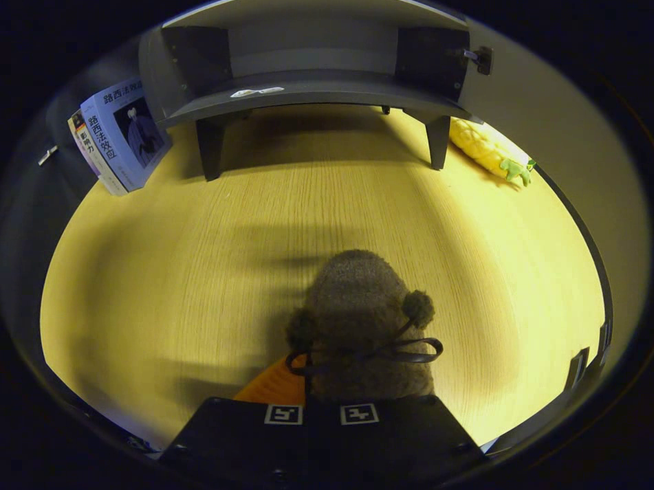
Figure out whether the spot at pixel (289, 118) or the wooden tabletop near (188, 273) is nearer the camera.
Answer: The wooden tabletop near (188, 273)
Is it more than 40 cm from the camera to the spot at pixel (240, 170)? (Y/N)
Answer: N
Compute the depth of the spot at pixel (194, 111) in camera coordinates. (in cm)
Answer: Roughly 16.1 cm
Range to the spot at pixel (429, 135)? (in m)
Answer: Roughly 0.245 m
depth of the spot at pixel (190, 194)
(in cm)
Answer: Roughly 25.4 cm
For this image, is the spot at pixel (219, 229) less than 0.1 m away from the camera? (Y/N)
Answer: N
